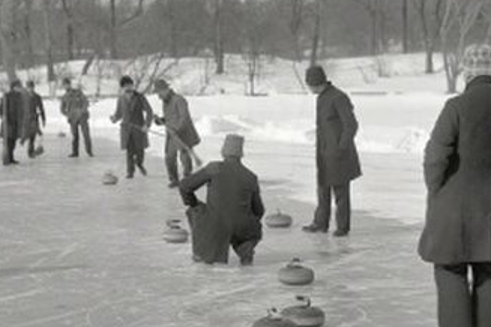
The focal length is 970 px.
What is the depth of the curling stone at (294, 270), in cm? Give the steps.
Endpoints: (278, 273), (314, 273)
True size ≈ 26.2 cm
Apparent size = 314 − 278 = 36 px
Depth = focal length × true size ÷ apparent size = 970 × 26.2 ÷ 36 = 705.9 cm
